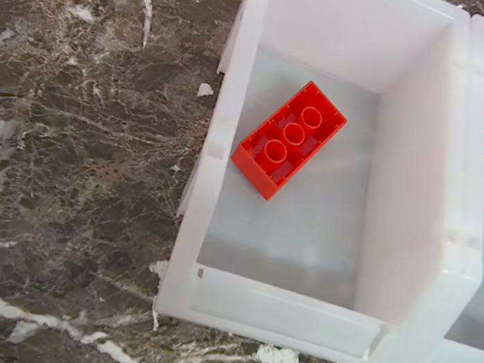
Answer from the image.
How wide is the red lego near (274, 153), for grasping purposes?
Around 3.2 cm across.
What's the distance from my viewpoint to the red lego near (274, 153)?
Roughly 26.6 cm from the viewpoint.
